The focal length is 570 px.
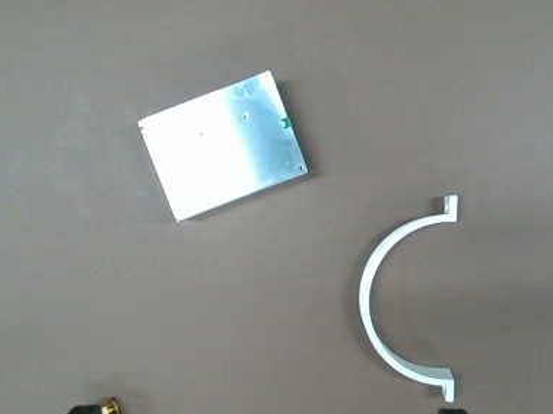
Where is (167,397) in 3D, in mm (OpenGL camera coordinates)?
(-110, -193, -571)

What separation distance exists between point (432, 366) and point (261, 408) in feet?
0.581

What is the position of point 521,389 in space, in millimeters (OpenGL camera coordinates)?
(247, -184, -549)

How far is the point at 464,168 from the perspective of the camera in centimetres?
54.6

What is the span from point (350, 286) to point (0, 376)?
0.366m

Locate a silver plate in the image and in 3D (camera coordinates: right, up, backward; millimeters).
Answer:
(226,146), at (-45, 55, -521)

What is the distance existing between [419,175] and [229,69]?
0.212 meters

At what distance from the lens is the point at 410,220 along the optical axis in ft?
1.807

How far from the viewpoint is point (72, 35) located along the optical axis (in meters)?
0.564

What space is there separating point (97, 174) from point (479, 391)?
43.8cm

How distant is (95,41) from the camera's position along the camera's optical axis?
56.3cm

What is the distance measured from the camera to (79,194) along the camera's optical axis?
1.865 feet

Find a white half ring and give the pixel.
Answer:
(366, 302)

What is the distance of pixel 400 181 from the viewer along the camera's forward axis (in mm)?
550

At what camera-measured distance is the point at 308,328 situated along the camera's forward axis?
560mm

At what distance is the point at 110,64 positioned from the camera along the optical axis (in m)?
0.563

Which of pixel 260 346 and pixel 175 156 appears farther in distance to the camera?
pixel 260 346

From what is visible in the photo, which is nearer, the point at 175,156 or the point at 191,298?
the point at 175,156
